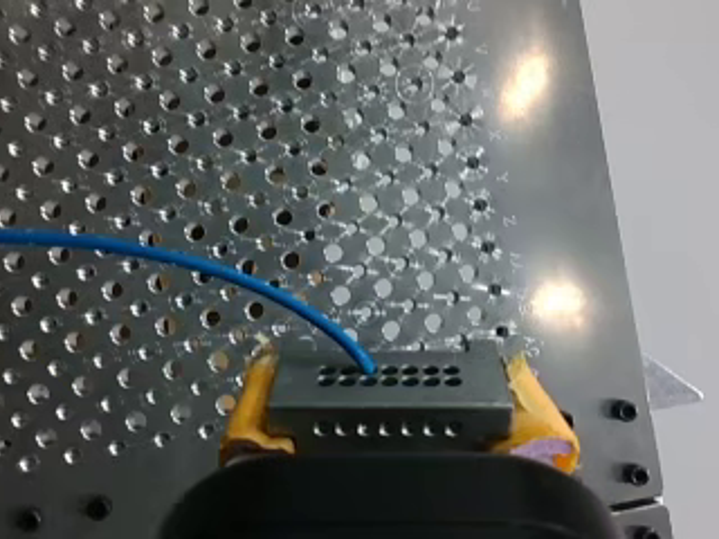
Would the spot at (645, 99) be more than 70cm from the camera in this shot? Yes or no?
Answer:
No.
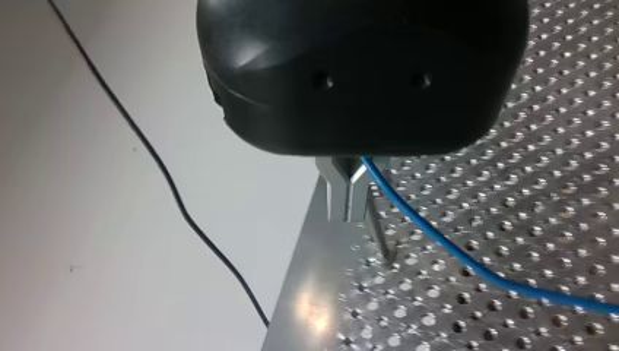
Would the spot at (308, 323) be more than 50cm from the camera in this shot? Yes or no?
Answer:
No.
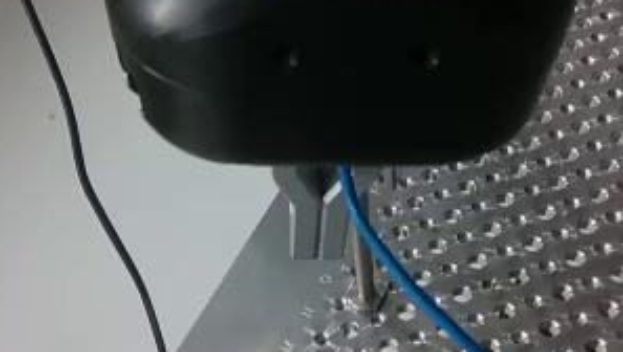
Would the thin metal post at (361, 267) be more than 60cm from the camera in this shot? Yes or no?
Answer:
No.
